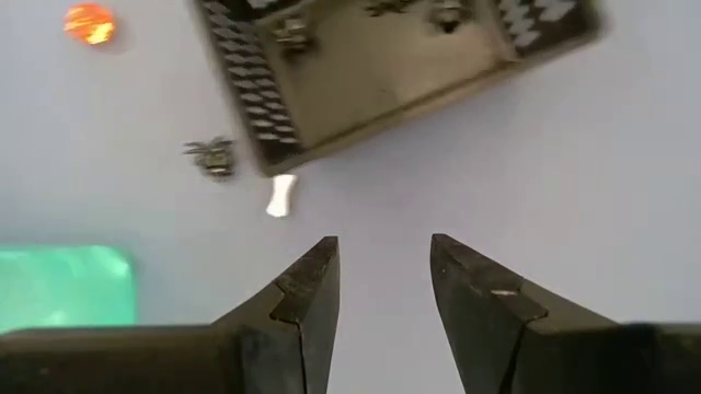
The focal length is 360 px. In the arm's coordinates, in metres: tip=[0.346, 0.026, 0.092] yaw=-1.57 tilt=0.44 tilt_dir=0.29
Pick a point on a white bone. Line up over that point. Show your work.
White bone: pixel (278, 207)
Going straight down, the gripper lands at: (390, 239)
Error right in the picture ≈ -0.065 m
Error up in the picture ≈ 0.018 m
Picture right, in the arm's axes = (cos(yaw), sin(yaw)) = (cos(-1.57), sin(-1.57)) = (0.001, -1.000)
Picture up, in the arm's axes = (-sin(yaw), cos(yaw)) = (1.000, 0.001)
Move = error right × picture right + error up × picture up = -0.065 × (0.001, -1.000) + 0.018 × (1.000, 0.001) = (0.018, 0.065) m
Target = tip + move = (0.346, 0.026) + (0.018, 0.065) = (0.364, 0.091) m
Length of the move = √(0.018² + 0.065²) = 0.067 m
Lined up before moving (within 0.02 m)? 0.067 ≥ 0.02, so no
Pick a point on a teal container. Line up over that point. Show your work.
Teal container: pixel (67, 284)
Going straight down, the gripper lands at: (390, 239)
Error right in the picture ≈ -0.205 m
Error up in the picture ≈ -0.030 m
Picture right, in the arm's axes = (cos(yaw), sin(yaw)) = (cos(-1.57), sin(-1.57)) = (0.001, -1.000)
Picture up, in the arm's axes = (-sin(yaw), cos(yaw)) = (1.000, 0.001)
Move = error right × picture right + error up × picture up = -0.205 × (0.001, -1.000) + (-0.030) × (1.000, 0.001) = (-0.030, 0.205) m
Target = tip + move = (0.346, 0.026) + (-0.030, 0.205) = (0.316, 0.231) m
Length of the move = √((-0.030)² + 0.205²) = 0.207 m
Lined up before moving (within 0.02 m)? 0.207 ≥ 0.02, so no
